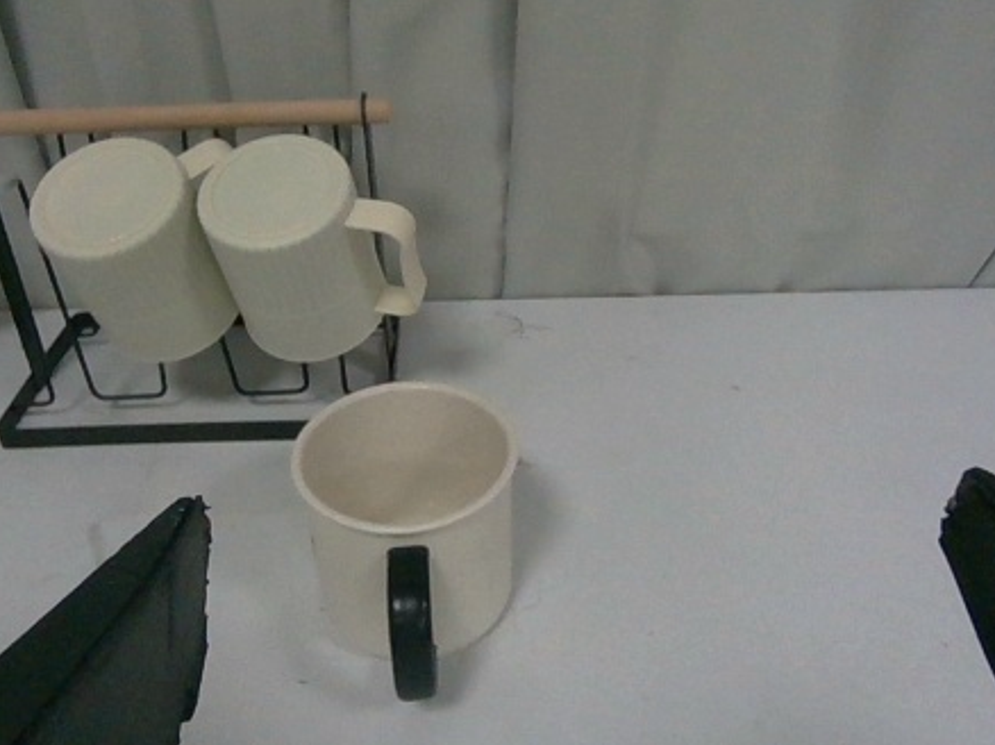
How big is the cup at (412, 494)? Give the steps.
Physical size: about 11.9 cm
Edges: (386, 384), (450, 651)
Size in pixels = sqrt((450 - 386)^2 + (651 - 384)^2) = 275 px
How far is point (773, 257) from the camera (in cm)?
62.3
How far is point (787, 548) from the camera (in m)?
0.438
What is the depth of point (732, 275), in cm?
63.3
